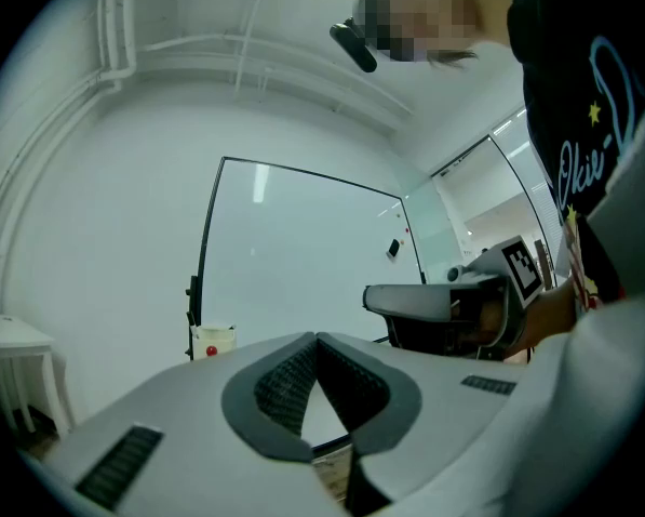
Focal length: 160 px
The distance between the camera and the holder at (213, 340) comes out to 15 in.
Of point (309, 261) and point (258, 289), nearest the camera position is point (258, 289).
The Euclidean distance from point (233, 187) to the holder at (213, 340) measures 22 in.
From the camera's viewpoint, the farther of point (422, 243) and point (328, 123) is point (328, 123).
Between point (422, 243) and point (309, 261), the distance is 35 in.
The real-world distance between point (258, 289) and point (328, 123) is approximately 75 in.
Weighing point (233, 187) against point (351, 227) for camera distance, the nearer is point (233, 187).
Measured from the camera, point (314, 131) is 53 in away.
